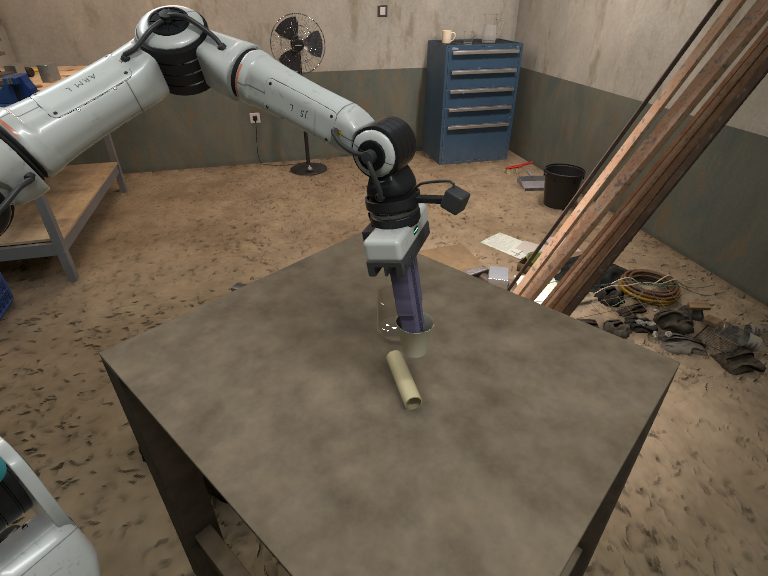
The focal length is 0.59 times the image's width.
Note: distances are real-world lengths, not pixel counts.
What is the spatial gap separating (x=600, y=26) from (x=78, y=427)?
149.67 inches

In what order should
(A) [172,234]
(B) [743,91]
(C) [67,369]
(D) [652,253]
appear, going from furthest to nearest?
(A) [172,234]
(D) [652,253]
(C) [67,369]
(B) [743,91]

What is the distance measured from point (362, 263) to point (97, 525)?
1150 mm

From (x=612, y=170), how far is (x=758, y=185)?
111.4 cm

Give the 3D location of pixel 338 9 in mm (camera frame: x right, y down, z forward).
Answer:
(-371, -2272, 3801)

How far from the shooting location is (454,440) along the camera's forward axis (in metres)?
0.69

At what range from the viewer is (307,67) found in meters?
3.97

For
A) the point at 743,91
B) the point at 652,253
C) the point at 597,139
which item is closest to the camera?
the point at 743,91

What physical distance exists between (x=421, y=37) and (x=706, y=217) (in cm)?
274.2

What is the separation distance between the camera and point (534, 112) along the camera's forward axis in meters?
4.11

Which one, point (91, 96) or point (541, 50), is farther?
point (541, 50)

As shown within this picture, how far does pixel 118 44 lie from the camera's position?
3.56 meters

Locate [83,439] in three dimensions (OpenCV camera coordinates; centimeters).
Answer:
(-107.5, 54.2, 166.6)

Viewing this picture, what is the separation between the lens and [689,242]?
2.75 m

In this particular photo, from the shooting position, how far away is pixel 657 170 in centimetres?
179.3

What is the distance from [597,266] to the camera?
208.5 centimetres

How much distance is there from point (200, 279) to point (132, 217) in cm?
112.6

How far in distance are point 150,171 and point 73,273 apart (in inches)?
72.90

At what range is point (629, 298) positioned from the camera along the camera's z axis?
230.4cm

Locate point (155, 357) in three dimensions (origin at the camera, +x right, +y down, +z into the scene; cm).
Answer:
(-41.7, 12.7, 84.9)

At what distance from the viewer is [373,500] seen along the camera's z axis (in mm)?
612

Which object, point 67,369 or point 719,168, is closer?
point 67,369

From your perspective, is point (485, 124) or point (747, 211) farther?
point (485, 124)
